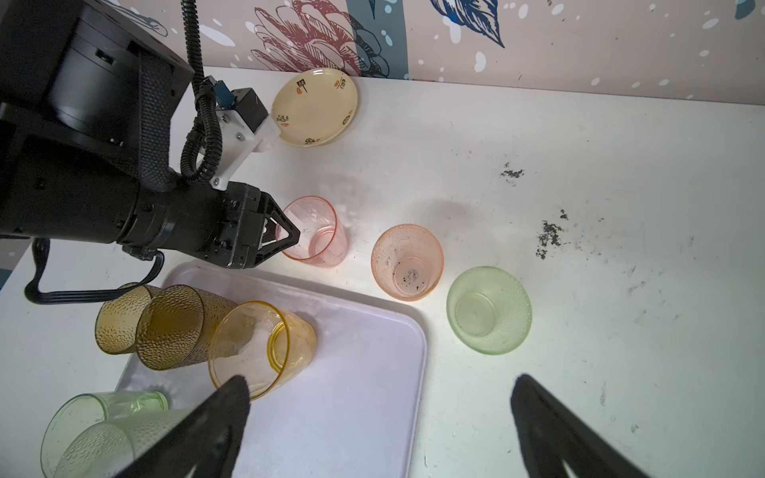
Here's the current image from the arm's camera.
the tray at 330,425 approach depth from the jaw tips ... 11.9 centimeters
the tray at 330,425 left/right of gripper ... Left
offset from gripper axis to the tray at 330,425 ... Left 5.8 centimeters / down 22.6 centimeters
